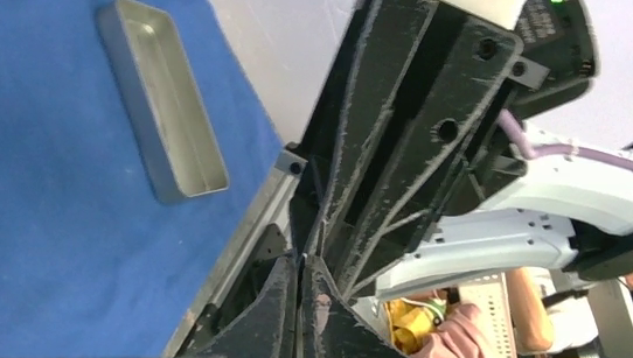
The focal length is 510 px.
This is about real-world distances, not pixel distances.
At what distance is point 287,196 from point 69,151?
363 millimetres

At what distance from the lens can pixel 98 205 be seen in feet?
1.30

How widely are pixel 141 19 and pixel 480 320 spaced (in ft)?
2.47

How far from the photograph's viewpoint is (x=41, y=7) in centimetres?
41.3

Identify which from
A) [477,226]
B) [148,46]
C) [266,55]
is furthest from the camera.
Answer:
[266,55]

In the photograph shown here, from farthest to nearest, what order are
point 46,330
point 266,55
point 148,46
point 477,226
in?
point 266,55 > point 148,46 > point 477,226 > point 46,330

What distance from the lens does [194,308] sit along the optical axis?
1.524 feet

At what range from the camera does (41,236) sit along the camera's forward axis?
34.2 cm

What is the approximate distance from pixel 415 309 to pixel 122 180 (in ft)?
2.05

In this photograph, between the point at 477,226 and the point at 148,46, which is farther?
the point at 148,46

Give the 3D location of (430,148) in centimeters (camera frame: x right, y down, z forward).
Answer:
(4.0, -1.1, 18.1)

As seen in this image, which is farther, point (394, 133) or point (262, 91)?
point (262, 91)

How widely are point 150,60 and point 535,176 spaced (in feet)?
1.26

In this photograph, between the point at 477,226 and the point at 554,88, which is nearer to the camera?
the point at 554,88

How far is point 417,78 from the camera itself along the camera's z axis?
189 mm

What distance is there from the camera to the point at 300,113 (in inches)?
31.11

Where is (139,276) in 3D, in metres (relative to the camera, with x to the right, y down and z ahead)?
(-0.147, 0.081, 0.411)

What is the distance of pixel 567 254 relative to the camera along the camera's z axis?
480 mm

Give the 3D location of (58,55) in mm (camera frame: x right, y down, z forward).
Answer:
(-212, -101, 413)

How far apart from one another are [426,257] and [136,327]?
0.891ft

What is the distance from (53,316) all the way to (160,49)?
317 mm

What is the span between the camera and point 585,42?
25.8cm

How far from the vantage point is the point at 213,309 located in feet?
1.61
